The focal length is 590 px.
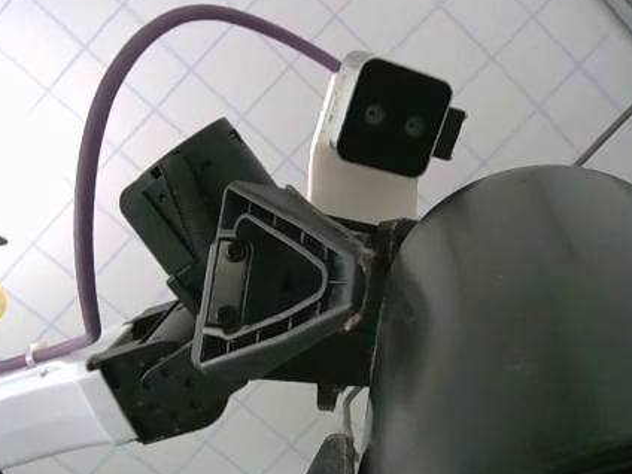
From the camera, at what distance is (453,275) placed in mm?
95

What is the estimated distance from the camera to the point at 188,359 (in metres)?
0.297

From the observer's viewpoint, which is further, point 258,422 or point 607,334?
point 258,422

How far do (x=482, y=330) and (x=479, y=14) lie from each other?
0.674 metres

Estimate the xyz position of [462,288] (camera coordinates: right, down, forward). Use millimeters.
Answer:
(23, 8, 89)

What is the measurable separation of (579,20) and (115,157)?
0.569 meters

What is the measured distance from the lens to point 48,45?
677mm

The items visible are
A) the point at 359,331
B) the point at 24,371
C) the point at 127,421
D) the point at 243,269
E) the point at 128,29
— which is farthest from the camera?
the point at 128,29

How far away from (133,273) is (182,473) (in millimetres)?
272

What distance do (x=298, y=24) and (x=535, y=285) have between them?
0.646 m

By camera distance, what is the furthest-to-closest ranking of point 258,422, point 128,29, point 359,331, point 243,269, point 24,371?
point 258,422 → point 128,29 → point 24,371 → point 359,331 → point 243,269

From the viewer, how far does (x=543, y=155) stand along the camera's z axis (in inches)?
27.55

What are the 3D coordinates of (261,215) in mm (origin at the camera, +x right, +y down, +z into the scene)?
(-17, -7, 189)

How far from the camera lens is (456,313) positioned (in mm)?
85

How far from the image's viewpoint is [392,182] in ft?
0.787

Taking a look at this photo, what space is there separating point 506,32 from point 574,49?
8.7 centimetres

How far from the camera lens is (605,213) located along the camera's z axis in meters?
0.097

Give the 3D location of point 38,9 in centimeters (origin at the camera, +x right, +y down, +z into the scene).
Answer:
(-30.5, -25.0, 67.1)

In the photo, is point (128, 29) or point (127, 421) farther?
point (128, 29)

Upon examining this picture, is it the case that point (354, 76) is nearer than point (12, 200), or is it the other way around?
point (354, 76)

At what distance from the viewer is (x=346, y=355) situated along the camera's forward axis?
0.218 meters

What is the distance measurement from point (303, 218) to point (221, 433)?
0.651m

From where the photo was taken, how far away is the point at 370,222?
9.65 inches
